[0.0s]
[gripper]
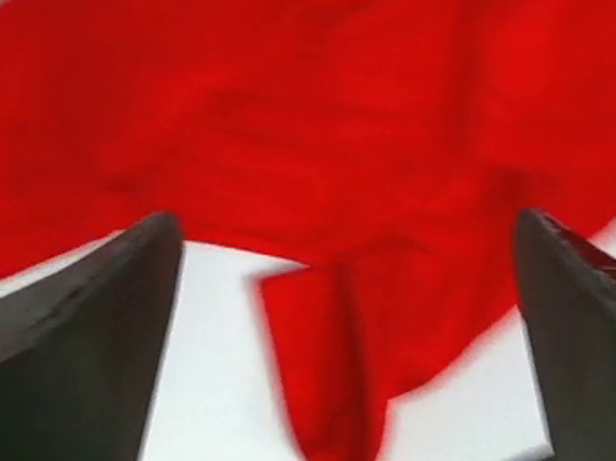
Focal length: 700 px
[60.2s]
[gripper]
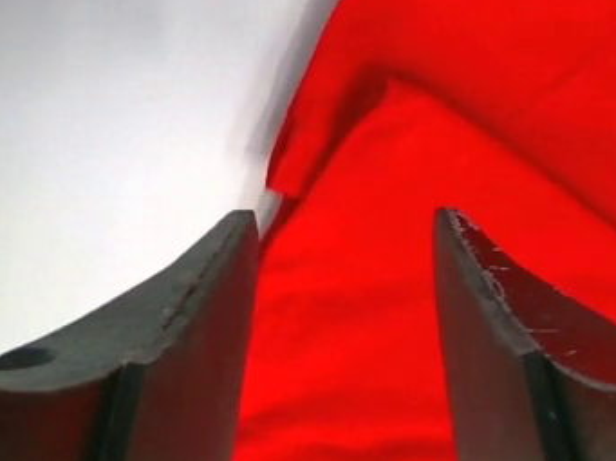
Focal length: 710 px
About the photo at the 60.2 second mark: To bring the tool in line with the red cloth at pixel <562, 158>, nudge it right.
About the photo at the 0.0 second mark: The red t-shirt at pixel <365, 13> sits 24.0 centimeters from the gripper's fingertips.
